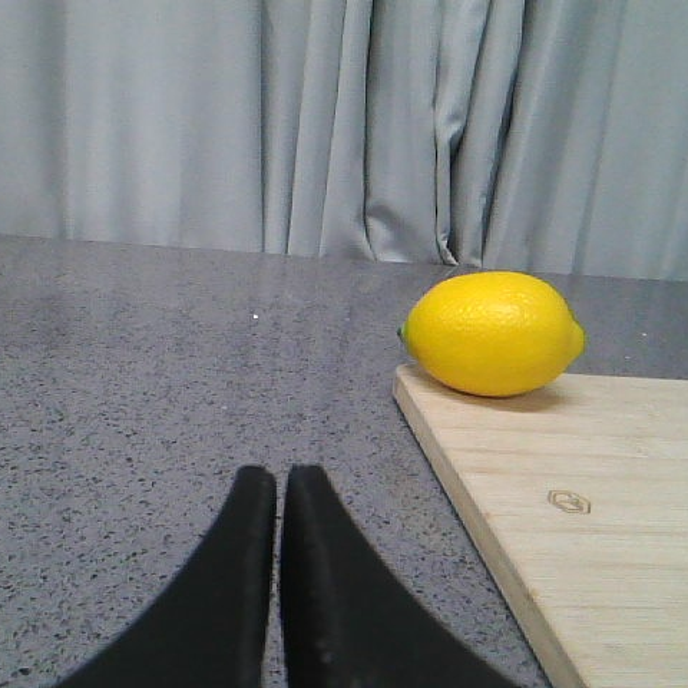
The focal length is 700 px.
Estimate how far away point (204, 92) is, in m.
0.66
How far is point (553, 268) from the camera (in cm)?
76.7
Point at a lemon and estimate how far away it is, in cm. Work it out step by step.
Pixel: (496, 333)
Edge pixels: (443, 282), (544, 383)
Apparent size = √((544 - 443)² + (383 - 282)²) = 143 px
Physical size ≈ 7.2 cm
Depth = focal length × physical size / apparent size = 700 × 7.2 / 143 = 35.2 cm
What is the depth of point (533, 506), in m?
0.28
